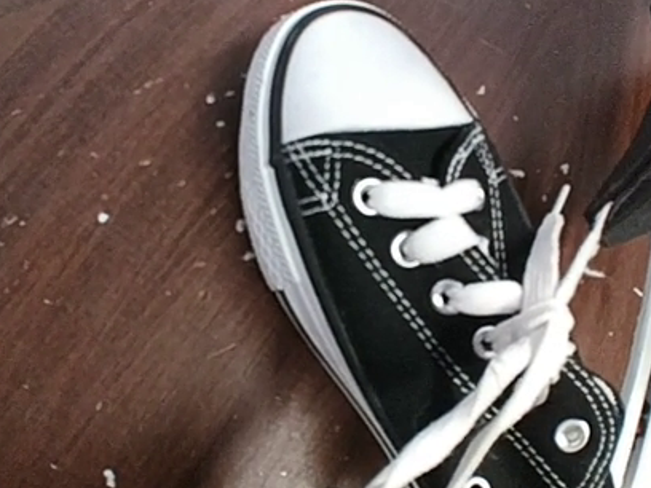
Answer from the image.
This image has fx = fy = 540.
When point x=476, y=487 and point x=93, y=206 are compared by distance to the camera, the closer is point x=476, y=487.
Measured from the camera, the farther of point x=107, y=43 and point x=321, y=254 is point x=107, y=43.
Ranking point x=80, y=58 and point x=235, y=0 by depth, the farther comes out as point x=235, y=0.
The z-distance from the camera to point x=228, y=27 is 18.5 cm.
